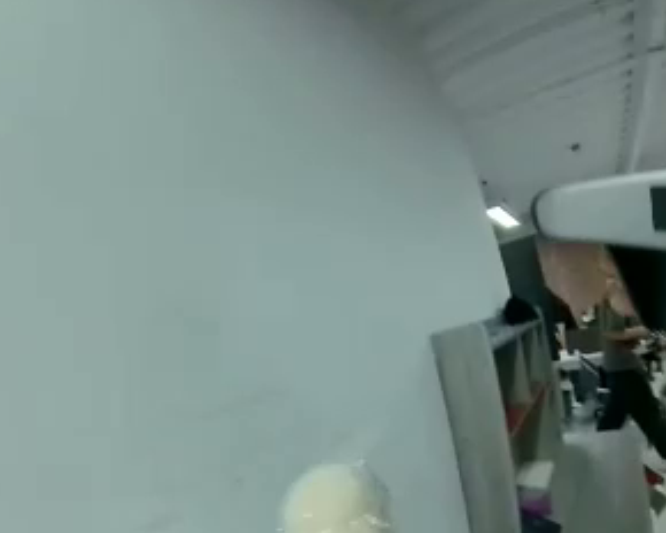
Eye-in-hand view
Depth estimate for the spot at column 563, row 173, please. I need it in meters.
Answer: It's about 3.97 m away.
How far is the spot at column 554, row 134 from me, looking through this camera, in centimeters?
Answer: I'd estimate 307 cm.
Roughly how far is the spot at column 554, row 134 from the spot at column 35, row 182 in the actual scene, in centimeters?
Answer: 382 cm
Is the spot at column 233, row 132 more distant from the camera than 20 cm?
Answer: yes
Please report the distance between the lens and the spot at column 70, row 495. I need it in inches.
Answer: It's about 8 in away.
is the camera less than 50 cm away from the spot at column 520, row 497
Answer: no
